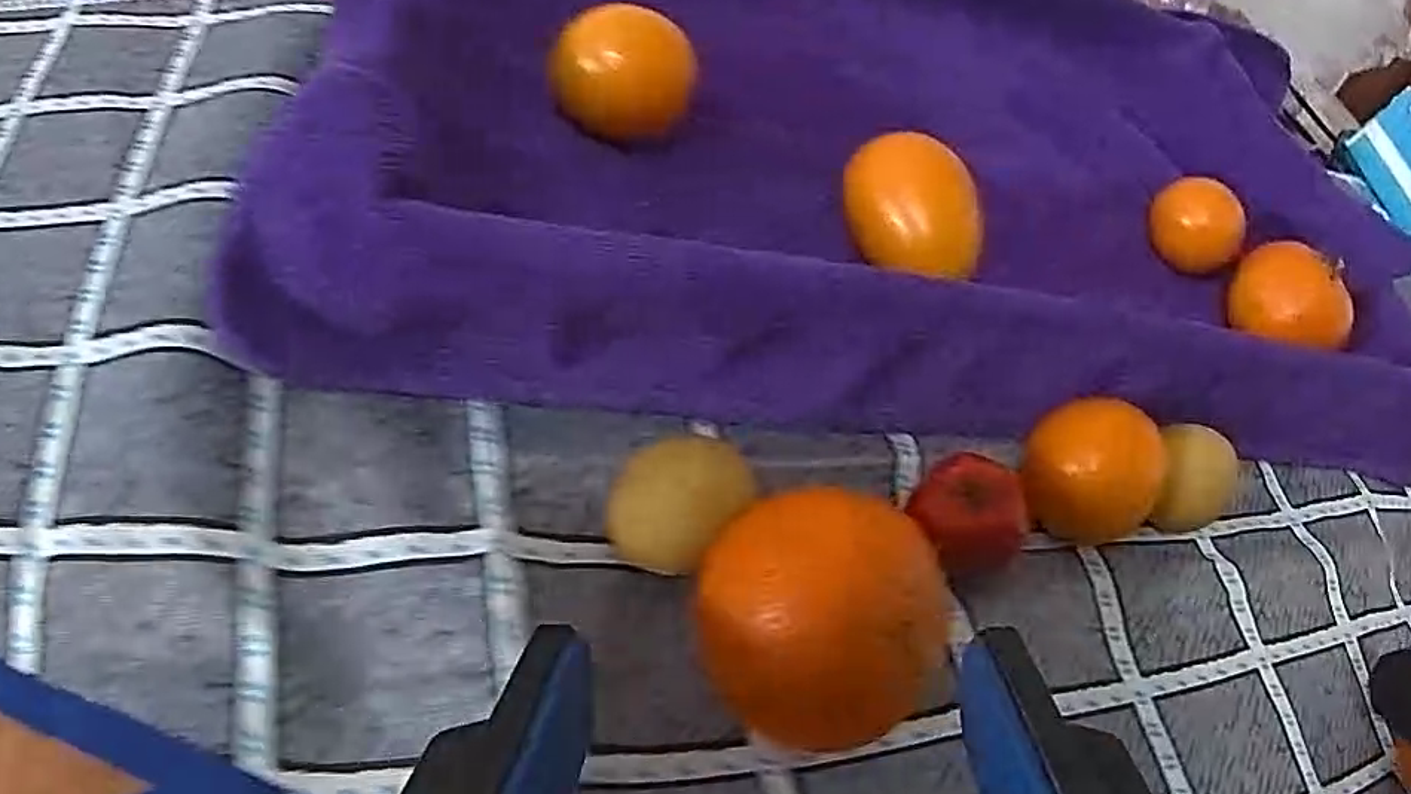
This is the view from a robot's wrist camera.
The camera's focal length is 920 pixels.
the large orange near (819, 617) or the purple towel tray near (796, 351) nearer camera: the large orange
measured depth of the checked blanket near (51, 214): 5.7 inches
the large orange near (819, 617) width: 1.5 inches
